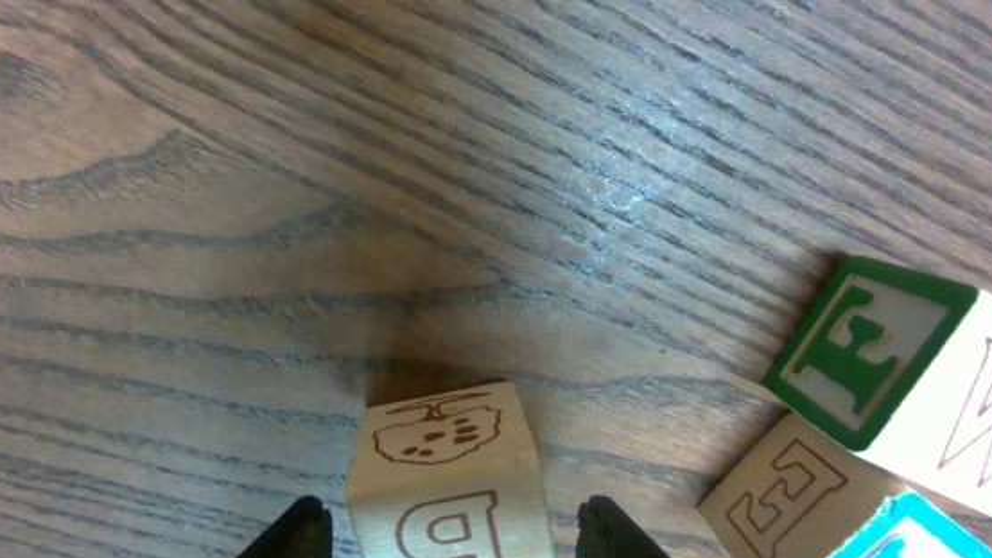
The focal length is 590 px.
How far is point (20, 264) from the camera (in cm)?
11.0
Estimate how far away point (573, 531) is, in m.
0.125
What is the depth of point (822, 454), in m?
0.103
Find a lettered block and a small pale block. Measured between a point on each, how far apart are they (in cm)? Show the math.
Lettered block: at (445, 481), depth ≈ 8.6 cm
Small pale block: at (896, 368), depth ≈ 8.8 cm
Offset across the image ≈ 7.1 cm
Depth offset = 8.8 - 8.6 = 0.2 cm
Distance = sqrt(offset across the image^2 + depth offset^2) = sqrt(7.1^2 + 0.2^2) = 7.1 cm
